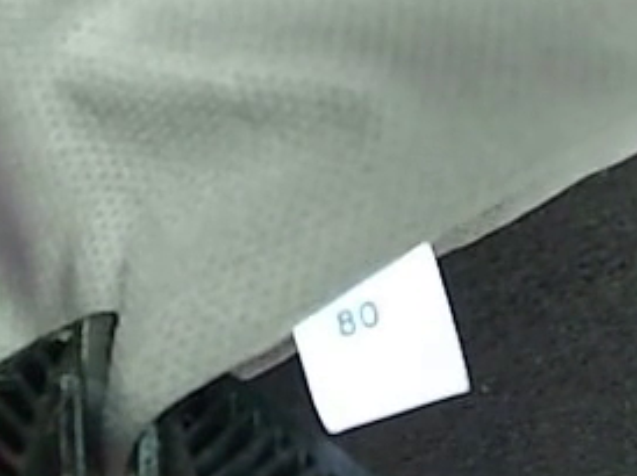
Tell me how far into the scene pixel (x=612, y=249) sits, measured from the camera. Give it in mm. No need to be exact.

The distance between the lens and pixel (x=612, y=249) is 160 millimeters.

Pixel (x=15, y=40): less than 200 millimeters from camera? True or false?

True.

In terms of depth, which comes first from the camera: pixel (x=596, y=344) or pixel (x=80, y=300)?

In the comparison between pixel (x=596, y=344) and pixel (x=80, y=300), the closer to the camera is pixel (x=80, y=300).

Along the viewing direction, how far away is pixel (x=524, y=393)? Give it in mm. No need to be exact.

The range from the camera to pixel (x=524, y=393) is 179 millimeters.

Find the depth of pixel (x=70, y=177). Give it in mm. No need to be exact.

The camera sees pixel (x=70, y=177) at a depth of 136 millimeters.

